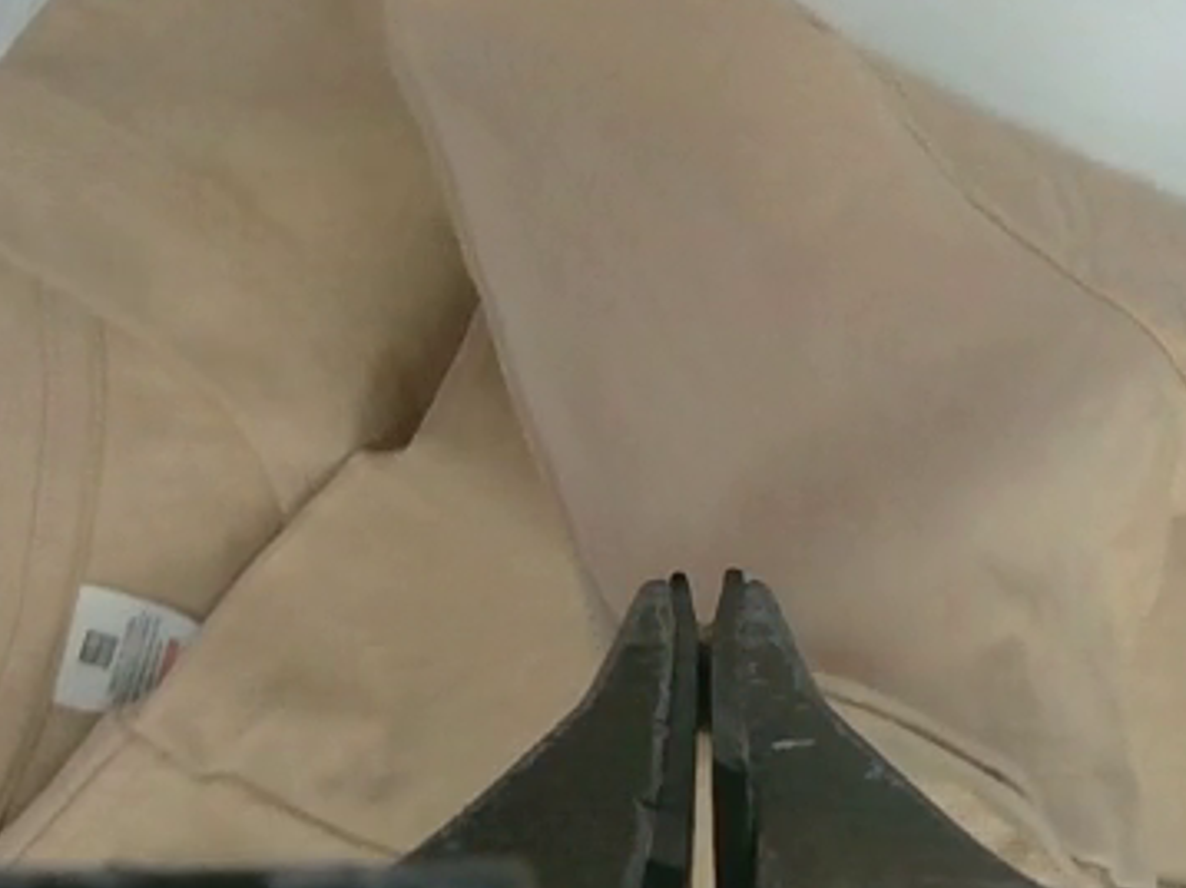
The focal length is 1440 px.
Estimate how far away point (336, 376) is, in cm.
28.8
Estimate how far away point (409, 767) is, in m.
0.303
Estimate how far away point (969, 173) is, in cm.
31.7
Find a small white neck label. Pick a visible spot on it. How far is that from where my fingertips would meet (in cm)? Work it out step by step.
Where the fingertips would meet: at (709, 618), depth ≈ 14.9 cm
Small white neck label: at (120, 644), depth ≈ 28.2 cm
Forward = object depth − fingertip depth = 28.2 − 14.9 = 13.3 cm
Right of the fingertips ≈ -11.8 cm
Down from the fingertips ≈ 2.2 cm
Total distance = √(forward² + right² + down²) = √(13.3² + (-11.8)² + 2.2²) = 17.9 cm
